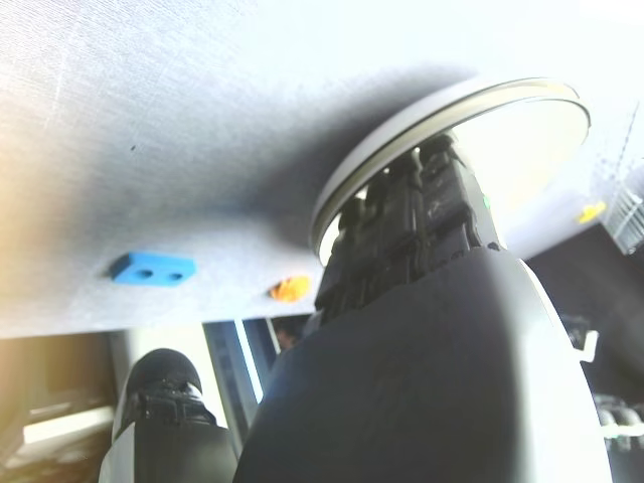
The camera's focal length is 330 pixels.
Camera-to-pixel [131, 118] range? (in centimetres) Just the number.
12.1

What's the distance to pixel [42, 385] from the camera position? (in centimetres) Just the number.
53.4

Is pixel [12, 297] or is pixel [189, 150] the farther one from the camera?
pixel [12, 297]

Looking at this photo, is pixel [143, 175] farther from the camera than pixel [132, 27]? Write 1 for yes and 0 for no.
1

Tell me how far it is between pixel [21, 422] and pixel [12, 297]. (in centimetres) Just the number.
51.1

How far are pixel [42, 385] and pixel [189, 150] from each other? (in centimetres) Just the number.
63.6

Q: distance between pixel [143, 175] and pixel [132, 27]? (in centimetres) Just the number.
6.5

